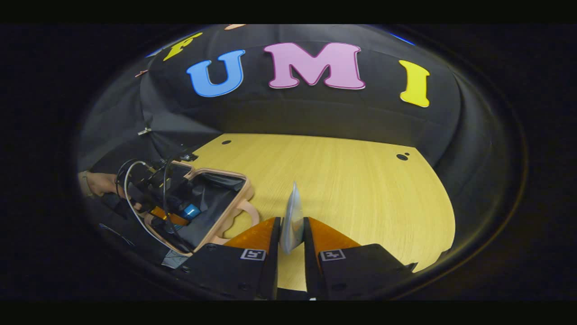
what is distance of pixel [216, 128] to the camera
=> 27.8 inches
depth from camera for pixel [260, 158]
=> 21.3 inches
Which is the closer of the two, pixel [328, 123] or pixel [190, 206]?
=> pixel [190, 206]
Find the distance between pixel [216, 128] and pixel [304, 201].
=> 28.5 inches
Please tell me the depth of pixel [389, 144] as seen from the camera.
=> 22.3 inches
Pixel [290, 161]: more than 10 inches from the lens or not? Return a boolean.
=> true
